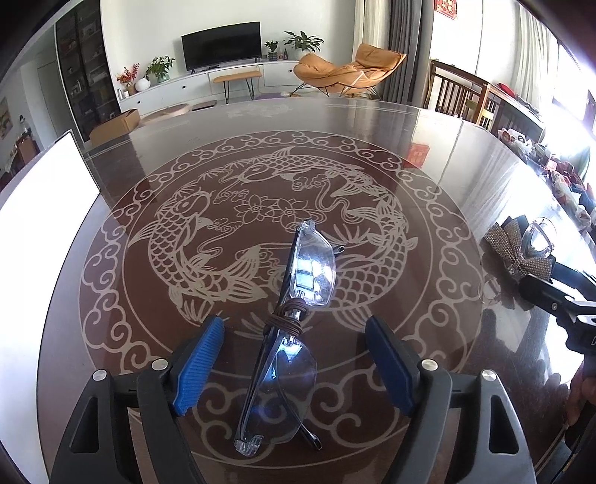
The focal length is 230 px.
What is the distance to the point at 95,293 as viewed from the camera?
5.12 inches

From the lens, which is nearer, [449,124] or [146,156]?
[146,156]

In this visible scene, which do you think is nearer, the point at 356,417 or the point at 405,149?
the point at 356,417

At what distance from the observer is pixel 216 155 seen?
0.24 meters

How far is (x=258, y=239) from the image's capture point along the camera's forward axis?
0.16 meters

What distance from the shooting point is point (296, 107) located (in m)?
0.35

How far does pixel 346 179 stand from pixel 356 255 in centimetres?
9.2

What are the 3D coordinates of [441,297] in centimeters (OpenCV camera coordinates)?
(10.2, 2.7, 13.0)

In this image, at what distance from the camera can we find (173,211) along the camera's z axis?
0.18 metres

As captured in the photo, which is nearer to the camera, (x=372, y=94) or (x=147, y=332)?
(x=147, y=332)

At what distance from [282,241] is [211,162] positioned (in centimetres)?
14.4

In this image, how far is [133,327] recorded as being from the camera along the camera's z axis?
117 millimetres

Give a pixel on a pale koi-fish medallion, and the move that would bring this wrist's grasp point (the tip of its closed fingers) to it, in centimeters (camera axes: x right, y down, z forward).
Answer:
(261, 231), offset (-2.2, -5.4, 3.3)

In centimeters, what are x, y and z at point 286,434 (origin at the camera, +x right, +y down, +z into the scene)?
(-0.3, 8.5, 8.7)

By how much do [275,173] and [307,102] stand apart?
27.1 centimetres

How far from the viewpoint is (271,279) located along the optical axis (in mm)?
140

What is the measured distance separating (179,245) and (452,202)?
25.8cm

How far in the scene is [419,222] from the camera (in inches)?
6.78
